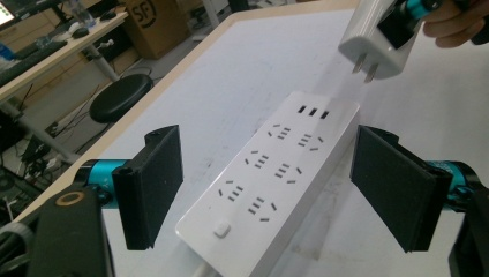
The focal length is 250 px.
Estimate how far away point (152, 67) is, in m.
2.385
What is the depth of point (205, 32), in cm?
256.2
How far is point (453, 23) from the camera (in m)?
0.220
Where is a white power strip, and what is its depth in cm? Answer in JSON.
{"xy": [238, 225], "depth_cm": 21.2}
